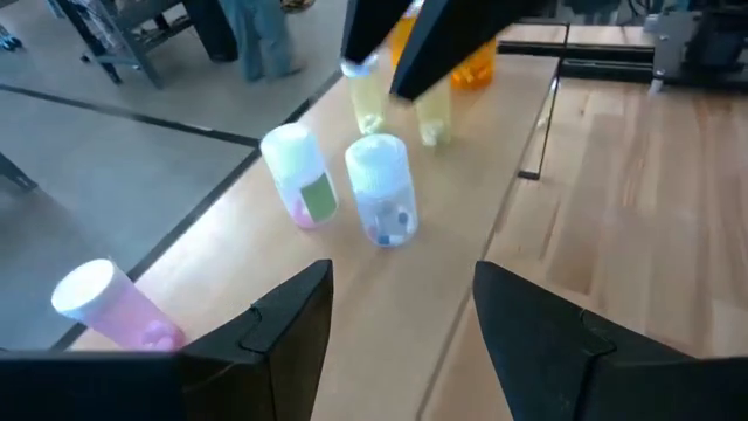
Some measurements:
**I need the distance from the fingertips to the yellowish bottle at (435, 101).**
18.0 centimetres

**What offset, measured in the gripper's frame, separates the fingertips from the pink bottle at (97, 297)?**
Left: 12.9 centimetres / down: 3.3 centimetres / forward: 4.1 centimetres

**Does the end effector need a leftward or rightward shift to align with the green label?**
Left

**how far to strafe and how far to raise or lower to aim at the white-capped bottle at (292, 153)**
Left: 5.6 centimetres / up: 1.5 centimetres

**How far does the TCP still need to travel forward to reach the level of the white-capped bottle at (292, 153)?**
11.0 centimetres

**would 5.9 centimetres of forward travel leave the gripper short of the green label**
Yes

